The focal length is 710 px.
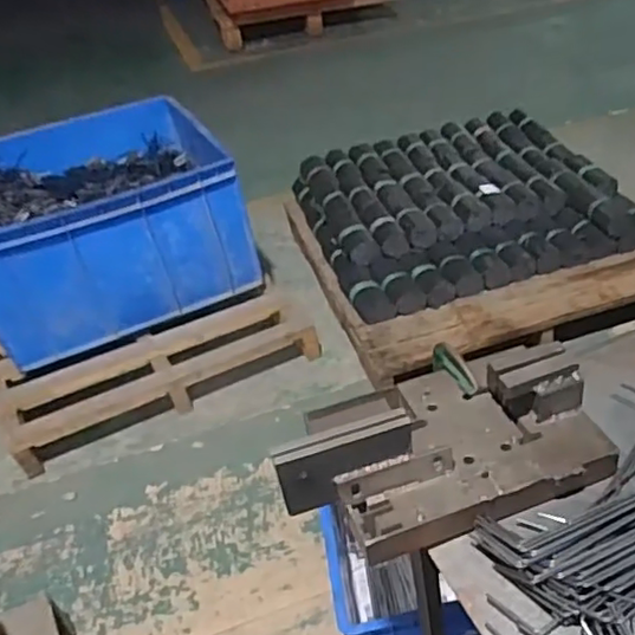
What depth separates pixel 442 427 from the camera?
2.253ft

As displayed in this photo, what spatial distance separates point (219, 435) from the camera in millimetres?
1860

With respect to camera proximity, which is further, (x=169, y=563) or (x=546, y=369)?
(x=169, y=563)

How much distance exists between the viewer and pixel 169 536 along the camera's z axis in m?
1.596

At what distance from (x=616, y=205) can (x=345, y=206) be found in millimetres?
790

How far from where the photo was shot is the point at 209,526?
159.3 centimetres

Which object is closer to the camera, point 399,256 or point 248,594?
point 248,594

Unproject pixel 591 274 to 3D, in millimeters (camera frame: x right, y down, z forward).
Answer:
(778, -123, 1958)

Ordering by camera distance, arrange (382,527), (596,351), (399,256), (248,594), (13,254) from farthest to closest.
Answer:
(399,256)
(13,254)
(248,594)
(596,351)
(382,527)

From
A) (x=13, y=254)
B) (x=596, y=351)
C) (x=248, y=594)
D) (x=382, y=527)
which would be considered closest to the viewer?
(x=382, y=527)

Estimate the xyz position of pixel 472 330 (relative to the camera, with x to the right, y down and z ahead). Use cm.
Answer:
(39.9, 3.4, 179.9)

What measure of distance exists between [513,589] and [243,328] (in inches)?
62.12

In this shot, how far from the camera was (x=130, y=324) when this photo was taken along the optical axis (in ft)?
6.809

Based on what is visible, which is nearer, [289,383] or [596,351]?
[596,351]

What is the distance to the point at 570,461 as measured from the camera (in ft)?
2.031

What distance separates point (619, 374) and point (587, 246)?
131.6 centimetres

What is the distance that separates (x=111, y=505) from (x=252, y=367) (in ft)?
1.693

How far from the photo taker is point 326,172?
7.786 feet

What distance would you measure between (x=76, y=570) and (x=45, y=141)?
1266 mm

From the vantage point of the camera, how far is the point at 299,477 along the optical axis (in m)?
0.592

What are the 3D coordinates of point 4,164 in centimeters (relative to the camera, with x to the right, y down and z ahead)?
(-82.9, -38.8, 221.8)

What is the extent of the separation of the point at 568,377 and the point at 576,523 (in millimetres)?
147

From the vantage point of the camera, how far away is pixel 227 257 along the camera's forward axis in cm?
205.1
